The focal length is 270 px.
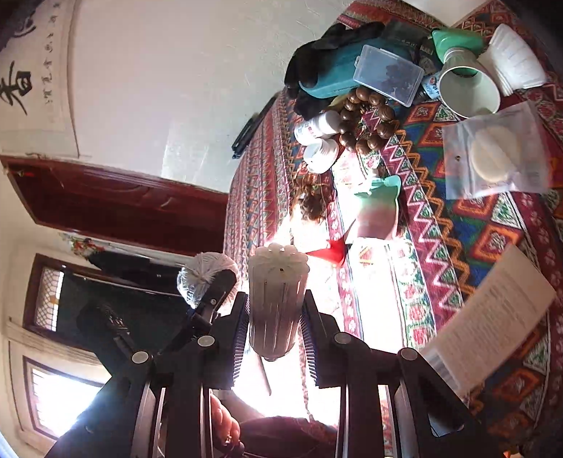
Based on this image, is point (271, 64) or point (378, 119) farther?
point (271, 64)

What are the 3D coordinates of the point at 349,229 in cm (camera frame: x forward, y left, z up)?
(23.8, -6.3, 0.0)

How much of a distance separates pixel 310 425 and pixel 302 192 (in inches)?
10.93

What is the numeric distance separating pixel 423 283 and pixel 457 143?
104 millimetres

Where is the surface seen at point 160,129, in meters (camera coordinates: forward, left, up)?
(0.803, 0.423, 0.356)

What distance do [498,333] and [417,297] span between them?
0.066 metres

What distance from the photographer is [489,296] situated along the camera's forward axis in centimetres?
11.0

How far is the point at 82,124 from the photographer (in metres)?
0.719

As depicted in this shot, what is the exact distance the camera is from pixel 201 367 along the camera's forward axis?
0.192ft

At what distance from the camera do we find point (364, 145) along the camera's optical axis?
24.3 cm

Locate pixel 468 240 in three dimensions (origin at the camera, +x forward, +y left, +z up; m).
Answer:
(0.132, -0.116, -0.005)

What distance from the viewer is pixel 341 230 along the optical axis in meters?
0.250

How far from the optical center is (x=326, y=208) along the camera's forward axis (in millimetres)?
282

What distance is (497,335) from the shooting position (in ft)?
0.320

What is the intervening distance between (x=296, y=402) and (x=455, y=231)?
0.234 metres

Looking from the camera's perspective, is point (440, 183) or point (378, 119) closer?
point (440, 183)

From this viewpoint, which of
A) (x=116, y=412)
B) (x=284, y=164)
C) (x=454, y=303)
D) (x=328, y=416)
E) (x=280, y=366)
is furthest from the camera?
(x=284, y=164)

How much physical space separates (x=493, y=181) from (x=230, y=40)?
0.695 meters

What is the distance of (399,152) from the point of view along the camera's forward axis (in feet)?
0.665

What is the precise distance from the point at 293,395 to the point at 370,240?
0.624 feet

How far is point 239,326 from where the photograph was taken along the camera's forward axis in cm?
8.4

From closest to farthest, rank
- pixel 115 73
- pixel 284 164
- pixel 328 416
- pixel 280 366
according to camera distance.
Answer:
1. pixel 328 416
2. pixel 280 366
3. pixel 284 164
4. pixel 115 73
